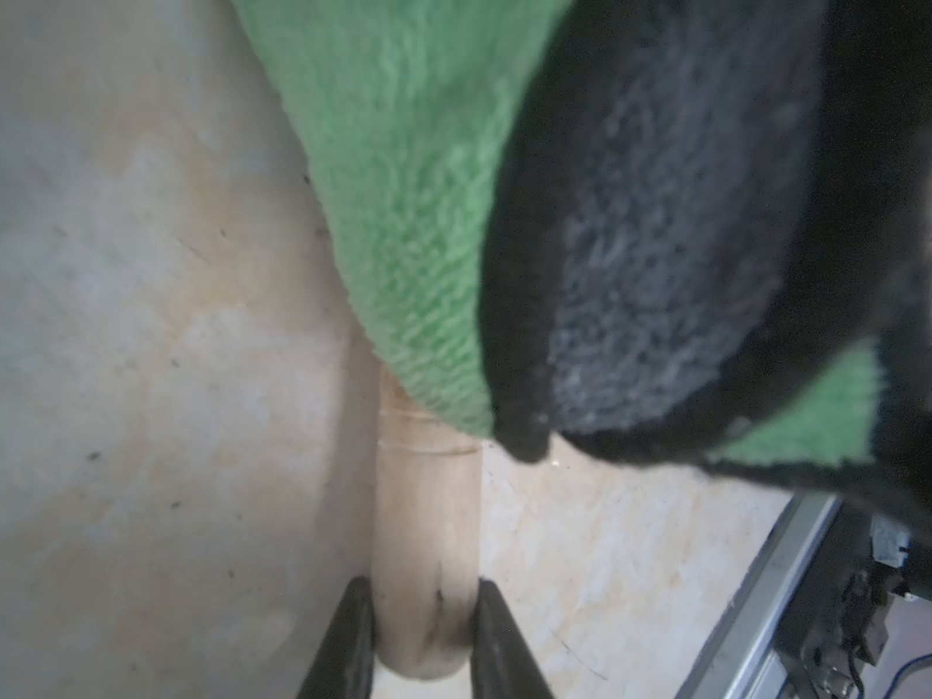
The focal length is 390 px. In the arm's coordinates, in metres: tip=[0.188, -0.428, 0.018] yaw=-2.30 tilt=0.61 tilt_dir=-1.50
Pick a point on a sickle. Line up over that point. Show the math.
Sickle: pixel (426, 532)
Going straight down, the gripper lands at: (411, 590)
Gap right in the image ≈ -0.005 m (measured parallel to the ground, though from here the point appears right of the landing spot)
Gap up in the image ≈ 0.022 m
Image right, in the arm's axes = (cos(yaw), sin(yaw)) = (cos(-2.30), sin(-2.30)) = (-0.666, -0.746)
Image up, in the arm's axes = (-sin(yaw), cos(yaw)) = (0.746, -0.666)
Move = gap right · image right + gap up · image up = -0.005 · (-0.666, -0.746) + 0.022 · (0.746, -0.666) = (0.020, -0.011) m
New position = tip + move = (0.188, -0.428) + (0.020, -0.011) = (0.208, -0.439) m
Length of the move = √(0.020² + (-0.011)²) = 0.023 m
Lined up before the move (within 0.02 m)? 0.023 ≥ 0.02, so no
